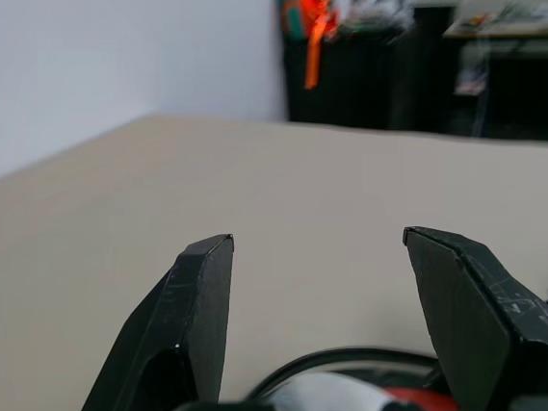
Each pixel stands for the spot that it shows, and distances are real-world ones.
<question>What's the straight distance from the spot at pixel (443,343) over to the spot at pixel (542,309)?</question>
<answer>Around 0.024 meters</answer>
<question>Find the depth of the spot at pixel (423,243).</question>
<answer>Around 0.095 meters</answer>
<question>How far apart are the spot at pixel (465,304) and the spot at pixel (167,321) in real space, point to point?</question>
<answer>Around 0.056 meters</answer>
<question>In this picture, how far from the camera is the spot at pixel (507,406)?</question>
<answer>Around 0.064 meters</answer>
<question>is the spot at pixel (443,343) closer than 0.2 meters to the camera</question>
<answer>Yes</answer>
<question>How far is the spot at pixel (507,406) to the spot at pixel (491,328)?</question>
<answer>Around 0.014 meters</answer>
